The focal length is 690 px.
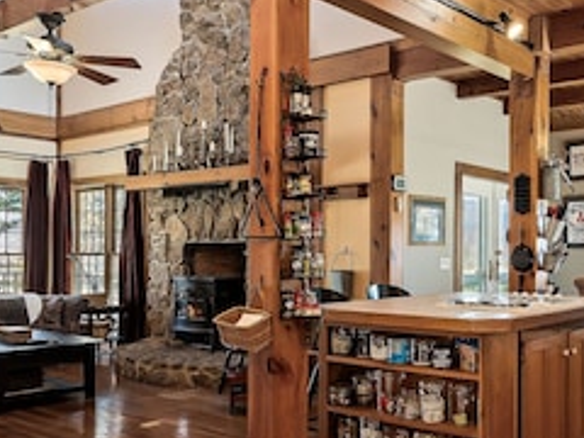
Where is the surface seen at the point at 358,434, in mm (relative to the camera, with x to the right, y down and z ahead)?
(367, 1119, 3545)

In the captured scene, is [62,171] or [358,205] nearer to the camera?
[358,205]

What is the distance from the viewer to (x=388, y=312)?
10.8 ft

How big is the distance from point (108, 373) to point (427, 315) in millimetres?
4944

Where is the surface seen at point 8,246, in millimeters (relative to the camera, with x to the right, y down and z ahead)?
(-3573, 390, 10262)

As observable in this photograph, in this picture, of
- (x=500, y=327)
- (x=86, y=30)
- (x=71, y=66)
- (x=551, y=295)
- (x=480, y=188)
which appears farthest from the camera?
(x=86, y=30)

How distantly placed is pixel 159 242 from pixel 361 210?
2.75m

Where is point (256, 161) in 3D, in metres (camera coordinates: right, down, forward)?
(-0.12, -0.25, 3.22)

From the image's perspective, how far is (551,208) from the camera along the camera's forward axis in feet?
15.0

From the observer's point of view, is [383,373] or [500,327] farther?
[383,373]

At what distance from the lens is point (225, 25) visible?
295 inches

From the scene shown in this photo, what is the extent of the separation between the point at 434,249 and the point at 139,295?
3813 mm

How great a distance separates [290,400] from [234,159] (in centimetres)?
416

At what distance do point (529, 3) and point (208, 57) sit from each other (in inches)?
151

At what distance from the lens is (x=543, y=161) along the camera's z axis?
4669 mm

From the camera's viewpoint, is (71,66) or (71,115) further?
(71,115)

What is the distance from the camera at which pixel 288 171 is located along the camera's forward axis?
3204 millimetres

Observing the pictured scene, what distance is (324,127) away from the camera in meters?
6.63

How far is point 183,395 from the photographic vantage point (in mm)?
6033

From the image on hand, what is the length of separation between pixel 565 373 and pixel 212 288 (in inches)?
176

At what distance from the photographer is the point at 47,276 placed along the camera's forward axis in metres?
10.2

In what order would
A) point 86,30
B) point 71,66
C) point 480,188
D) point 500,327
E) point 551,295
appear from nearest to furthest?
point 500,327 → point 551,295 → point 71,66 → point 480,188 → point 86,30

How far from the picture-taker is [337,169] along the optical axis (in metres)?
6.56
